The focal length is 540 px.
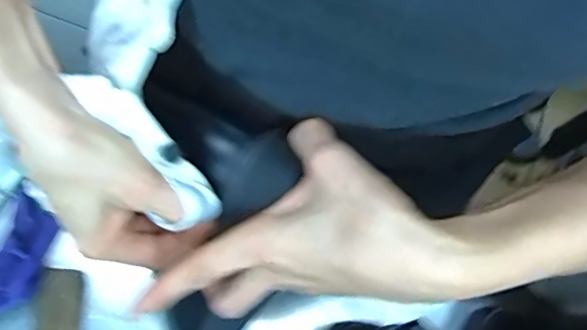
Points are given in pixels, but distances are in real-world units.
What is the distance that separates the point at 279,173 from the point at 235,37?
3.04 inches

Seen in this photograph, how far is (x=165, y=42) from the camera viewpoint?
281 millimetres

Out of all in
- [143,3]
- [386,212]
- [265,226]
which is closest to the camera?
[386,212]

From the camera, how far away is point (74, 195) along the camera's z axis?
0.26 meters

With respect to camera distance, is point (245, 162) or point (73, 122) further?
point (245, 162)

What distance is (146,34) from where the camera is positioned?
286 millimetres

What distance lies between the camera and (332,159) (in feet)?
0.87

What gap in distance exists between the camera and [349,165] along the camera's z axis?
26.0 centimetres

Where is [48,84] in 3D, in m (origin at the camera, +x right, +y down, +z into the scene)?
(-0.123, -0.040, 0.253)

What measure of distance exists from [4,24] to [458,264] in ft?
0.79

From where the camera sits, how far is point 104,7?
31.5cm

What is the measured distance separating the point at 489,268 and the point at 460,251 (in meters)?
0.01

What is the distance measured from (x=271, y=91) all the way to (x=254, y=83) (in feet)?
0.04

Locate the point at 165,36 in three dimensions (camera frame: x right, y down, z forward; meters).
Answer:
(-0.070, -0.070, 0.282)

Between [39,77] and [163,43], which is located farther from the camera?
[163,43]

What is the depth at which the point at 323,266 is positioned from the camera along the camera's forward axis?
0.855 feet

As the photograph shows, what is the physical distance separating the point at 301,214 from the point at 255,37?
0.09 m

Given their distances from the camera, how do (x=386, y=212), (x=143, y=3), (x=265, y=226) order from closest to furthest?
(x=386, y=212) < (x=265, y=226) < (x=143, y=3)

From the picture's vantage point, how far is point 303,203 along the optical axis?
27.1 centimetres

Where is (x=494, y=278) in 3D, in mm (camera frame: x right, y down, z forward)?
(86, 48, 251)

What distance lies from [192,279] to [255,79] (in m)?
0.12

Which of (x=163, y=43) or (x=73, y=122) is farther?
(x=163, y=43)

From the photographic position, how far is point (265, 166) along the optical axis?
0.29 m
